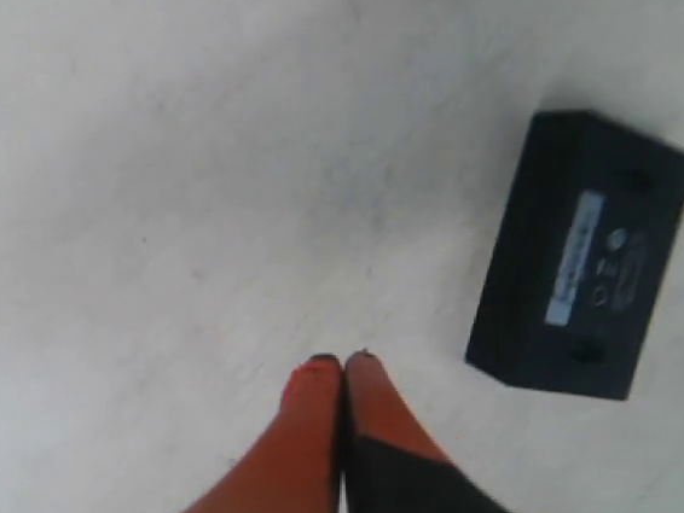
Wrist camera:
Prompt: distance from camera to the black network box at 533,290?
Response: 7.2 in.

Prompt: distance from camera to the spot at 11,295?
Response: 5.5 in.

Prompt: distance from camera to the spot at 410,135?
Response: 7.0 in.

